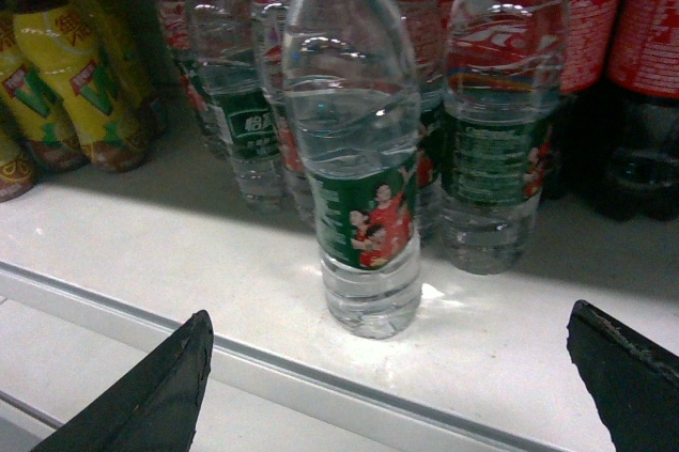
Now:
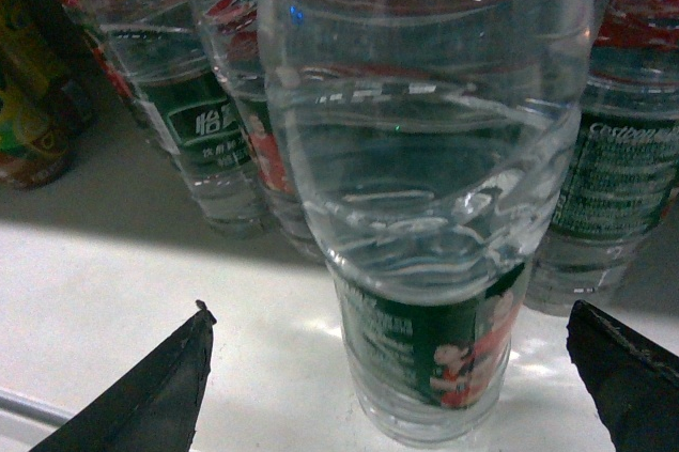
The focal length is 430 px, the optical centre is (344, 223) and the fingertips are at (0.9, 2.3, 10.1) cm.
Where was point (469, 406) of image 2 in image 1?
[378, 269]
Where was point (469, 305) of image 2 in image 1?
[365, 182]
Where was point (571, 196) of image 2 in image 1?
[465, 174]
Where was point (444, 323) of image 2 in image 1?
[353, 194]
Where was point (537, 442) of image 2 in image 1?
[443, 342]
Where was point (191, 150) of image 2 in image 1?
[240, 141]
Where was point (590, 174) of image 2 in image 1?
[472, 160]
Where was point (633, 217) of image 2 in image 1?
[503, 191]
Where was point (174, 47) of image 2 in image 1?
[240, 74]
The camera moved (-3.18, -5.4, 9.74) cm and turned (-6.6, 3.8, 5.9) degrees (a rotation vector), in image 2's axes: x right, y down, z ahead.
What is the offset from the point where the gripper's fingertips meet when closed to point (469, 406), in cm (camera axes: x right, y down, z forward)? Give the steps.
Match in image 1: (378, 269)
Lens distortion: small
Corrected for the turn = (378, 269) rotated by (6.6, -3.8, -5.9) degrees = (351, 217)
Parallax in y = 217 - 406 = -189 px
Pixels from centre = 217 - 223 = -6 px
Depth = (focal length * move down - pixels from centre * move ahead) / parallax = (430 * (-5.4) - (-6) * 9.74) / (-189) = (-2322 - (-58.44)) / (-189) = -2263.56 / (-189) = 12.0 cm
Right of the camera = (x - centre x) * depth / focal length = (469 - 344) * 12.0 / 430 = 3.5 cm
Down from the camera = (y - centre y) * depth / focal length = (406 - 223) * 12.0 / 430 = 5.1 cm
From the fingertips = (right, down, depth) - fingertips = (3.5, 5.1, 12.0) - (0.9, 2.3, 10.1) = (2.6, 2.8, 1.9) cm
Between the fingers? no
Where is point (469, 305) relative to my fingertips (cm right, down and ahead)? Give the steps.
Match in image 1: (365, 182)
Lens distortion: small
Corrected for the turn = (365, 182) rotated by (6.6, -3.8, -5.9) degrees = (330, 131)
Parallax in y = 131 - 305 = -174 px
Pixels from centre = 131 - 223 = -92 px
Depth = (focal length * move down - pixels from centre * move ahead) / parallax = (430 * (-5.4) - (-92) * 9.74) / (-174) = (-2322 - (-896.08)) / (-174) = -1425.92 / (-174) = 8.2 cm
Right of the camera = (x - centre x) * depth / focal length = (469 - 344) * 8.2 / 430 = 2.4 cm
Down from the camera = (y - centre y) * depth / focal length = (305 - 223) * 8.2 / 430 = 1.6 cm
From the fingertips = (right, down, depth) - fingertips = (2.4, 1.6, 8.2) - (0.9, 2.3, 10.1) = (1.5, -0.7, -1.9) cm
Between the fingers? maybe
